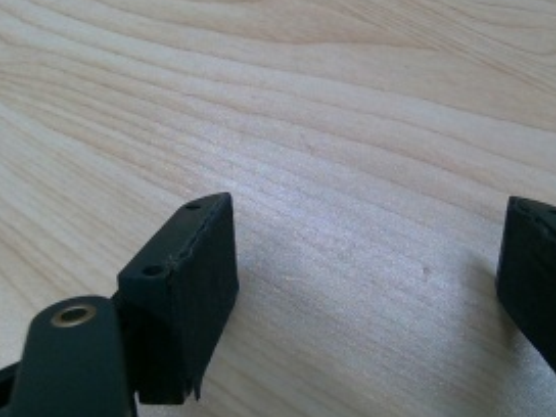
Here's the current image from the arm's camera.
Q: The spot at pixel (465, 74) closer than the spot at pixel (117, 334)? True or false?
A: false
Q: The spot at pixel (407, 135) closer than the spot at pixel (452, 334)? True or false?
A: false
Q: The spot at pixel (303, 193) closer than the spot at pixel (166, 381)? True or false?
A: false
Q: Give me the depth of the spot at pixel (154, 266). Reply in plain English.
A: The camera is separated from the spot at pixel (154, 266) by 6.9 cm.
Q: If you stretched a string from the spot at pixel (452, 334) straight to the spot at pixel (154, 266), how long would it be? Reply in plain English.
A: The distance from the spot at pixel (452, 334) to the spot at pixel (154, 266) is 6.7 cm.
